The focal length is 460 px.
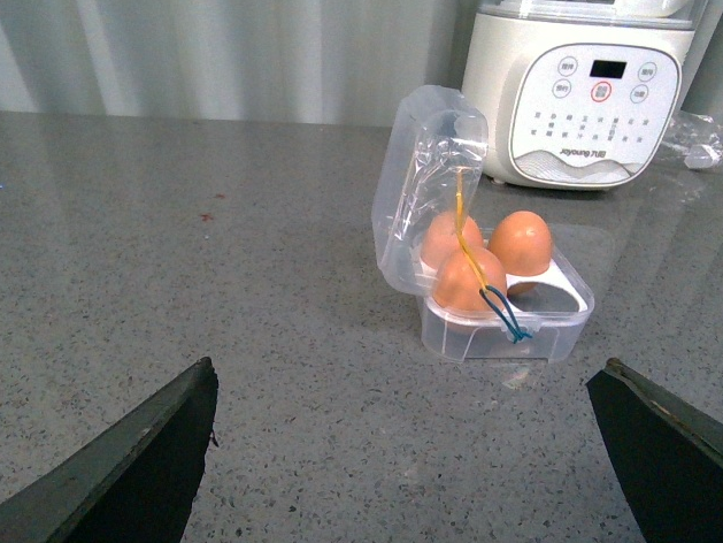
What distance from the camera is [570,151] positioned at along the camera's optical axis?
45.3 cm

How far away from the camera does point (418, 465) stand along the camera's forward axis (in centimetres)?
20.3

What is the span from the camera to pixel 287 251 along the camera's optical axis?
369 millimetres

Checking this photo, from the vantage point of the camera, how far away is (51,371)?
245 millimetres

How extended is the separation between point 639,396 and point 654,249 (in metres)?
0.393

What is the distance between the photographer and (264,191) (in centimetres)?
47.3

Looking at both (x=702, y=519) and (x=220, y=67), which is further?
(x=220, y=67)

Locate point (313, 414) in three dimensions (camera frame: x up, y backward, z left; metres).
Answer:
(-0.071, -0.226, 0.024)

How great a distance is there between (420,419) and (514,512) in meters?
0.059

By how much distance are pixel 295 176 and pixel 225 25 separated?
0.948 feet

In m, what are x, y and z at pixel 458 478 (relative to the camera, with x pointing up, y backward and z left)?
(-0.091, -0.199, -0.042)

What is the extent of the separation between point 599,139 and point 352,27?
381 mm

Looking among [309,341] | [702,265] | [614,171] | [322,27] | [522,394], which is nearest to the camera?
[522,394]

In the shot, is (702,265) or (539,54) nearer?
(702,265)

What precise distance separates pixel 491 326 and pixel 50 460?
0.218m

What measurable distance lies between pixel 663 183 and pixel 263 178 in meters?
0.488

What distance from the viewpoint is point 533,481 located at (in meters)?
0.199

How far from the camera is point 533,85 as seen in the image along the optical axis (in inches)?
16.80

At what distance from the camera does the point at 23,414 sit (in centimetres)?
22.0

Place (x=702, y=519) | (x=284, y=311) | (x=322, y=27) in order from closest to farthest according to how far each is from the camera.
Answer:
1. (x=702, y=519)
2. (x=284, y=311)
3. (x=322, y=27)

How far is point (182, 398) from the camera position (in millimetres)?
83

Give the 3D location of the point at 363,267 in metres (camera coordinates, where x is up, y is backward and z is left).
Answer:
(0.003, -0.351, -0.002)

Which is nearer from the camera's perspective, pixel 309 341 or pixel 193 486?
pixel 193 486
